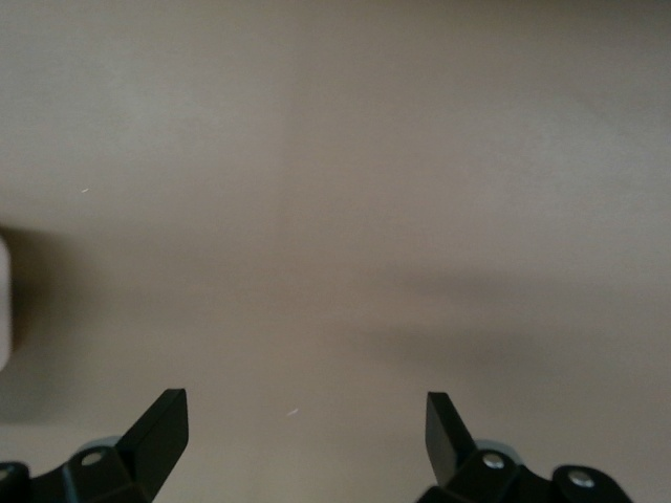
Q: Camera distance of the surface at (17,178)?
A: about 0.460 m
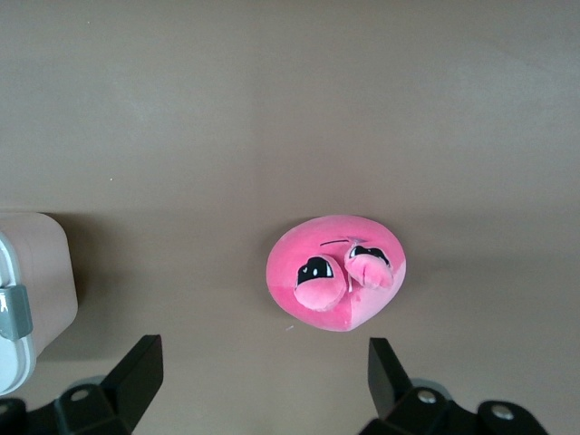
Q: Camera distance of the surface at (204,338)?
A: about 0.578 m
